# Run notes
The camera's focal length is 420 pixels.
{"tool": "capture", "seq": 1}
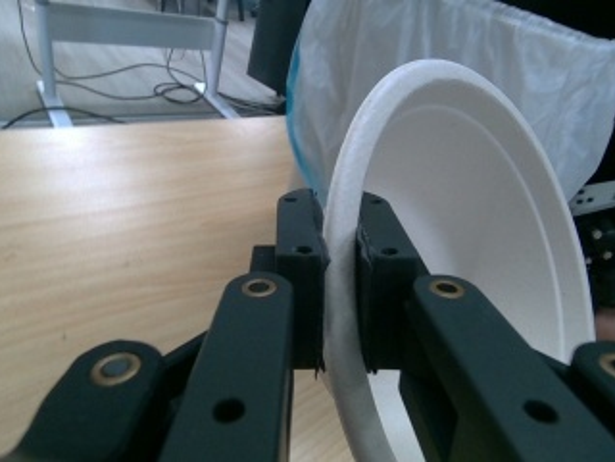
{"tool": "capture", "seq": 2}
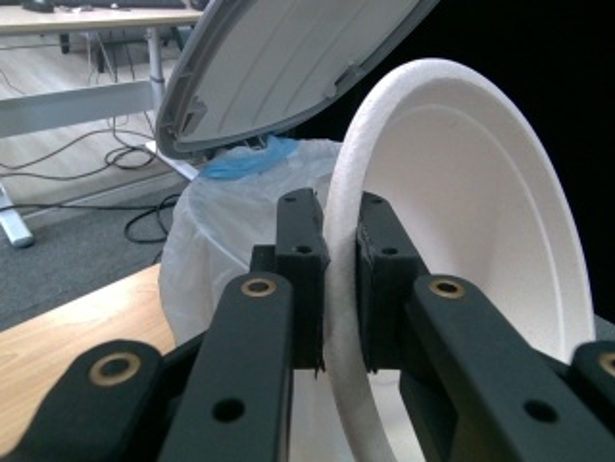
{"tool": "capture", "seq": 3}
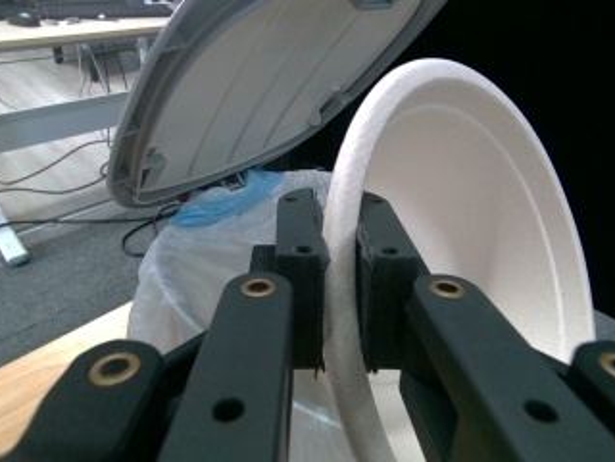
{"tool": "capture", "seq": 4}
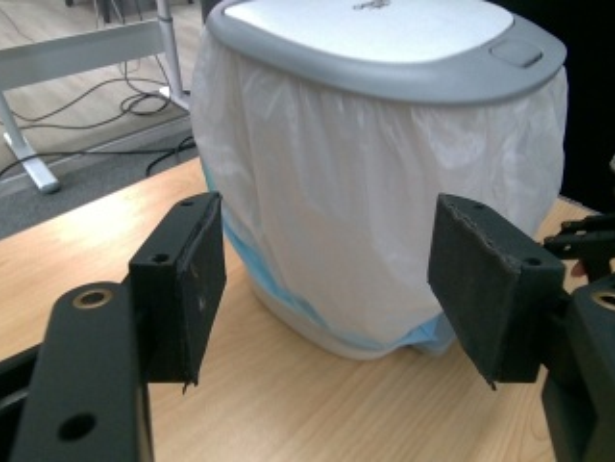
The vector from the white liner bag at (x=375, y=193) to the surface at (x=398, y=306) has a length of 8.2 cm.
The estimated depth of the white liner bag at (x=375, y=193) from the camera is 21.7 cm.
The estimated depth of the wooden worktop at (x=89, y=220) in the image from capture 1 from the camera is 36.7 cm.
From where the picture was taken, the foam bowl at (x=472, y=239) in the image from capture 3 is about 20.5 cm away.
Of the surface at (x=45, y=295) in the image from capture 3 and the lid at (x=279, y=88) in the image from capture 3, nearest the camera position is the lid at (x=279, y=88) in the image from capture 3.
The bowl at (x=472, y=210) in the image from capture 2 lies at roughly 20.3 cm from the camera.
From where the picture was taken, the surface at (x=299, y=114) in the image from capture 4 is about 22.0 cm away.
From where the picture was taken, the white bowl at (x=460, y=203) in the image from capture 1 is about 20.0 cm away.
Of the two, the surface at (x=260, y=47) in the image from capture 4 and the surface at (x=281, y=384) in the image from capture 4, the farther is the surface at (x=281, y=384) in the image from capture 4.
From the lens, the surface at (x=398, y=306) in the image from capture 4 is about 26.0 cm away.
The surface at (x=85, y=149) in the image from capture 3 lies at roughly 222.1 cm from the camera.
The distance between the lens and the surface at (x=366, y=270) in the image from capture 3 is 8.7 cm.
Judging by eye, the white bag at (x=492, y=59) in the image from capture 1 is 24.1 cm from the camera.
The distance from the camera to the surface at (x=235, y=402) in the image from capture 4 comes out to 32.9 cm.
